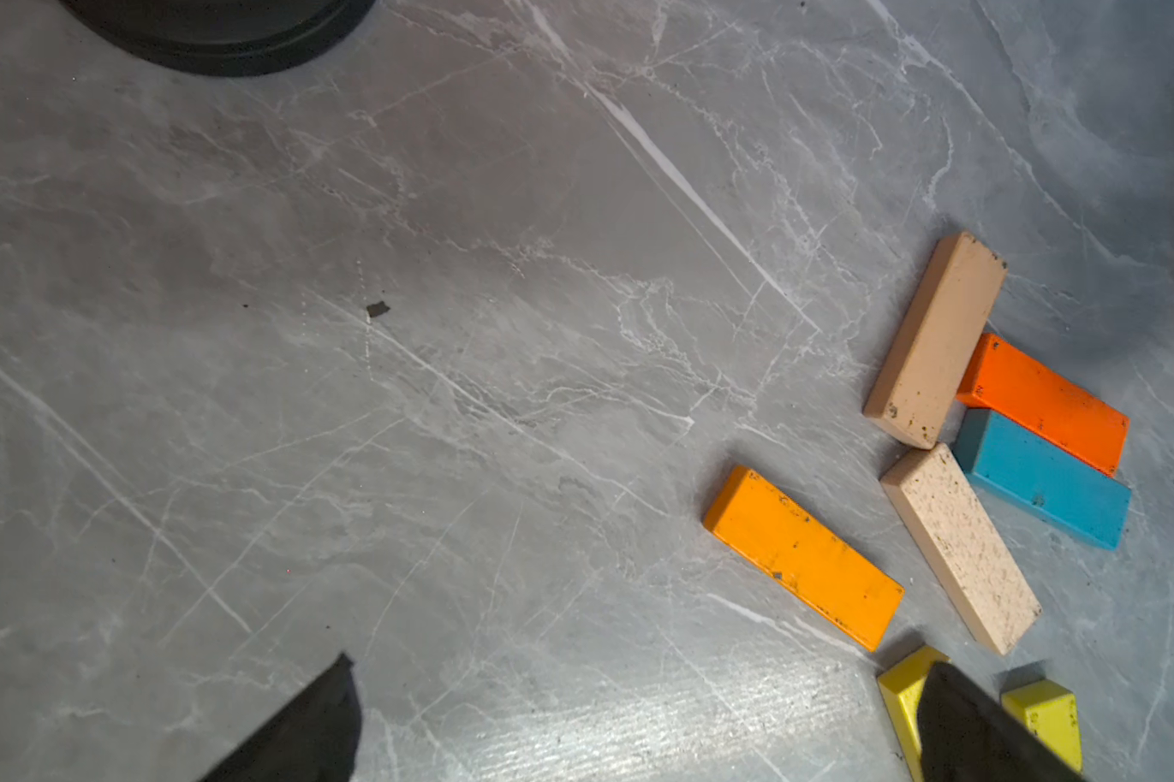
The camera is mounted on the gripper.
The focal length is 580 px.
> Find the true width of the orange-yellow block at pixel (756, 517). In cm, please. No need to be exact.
Best guess: 3 cm.
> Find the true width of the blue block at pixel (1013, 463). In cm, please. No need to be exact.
Best guess: 3 cm.
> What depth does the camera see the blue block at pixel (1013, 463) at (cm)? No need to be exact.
The blue block at pixel (1013, 463) sits about 25 cm away.
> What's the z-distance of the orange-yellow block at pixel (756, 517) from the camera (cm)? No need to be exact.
That's 22 cm.
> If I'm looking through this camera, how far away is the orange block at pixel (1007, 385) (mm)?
It's about 256 mm away.
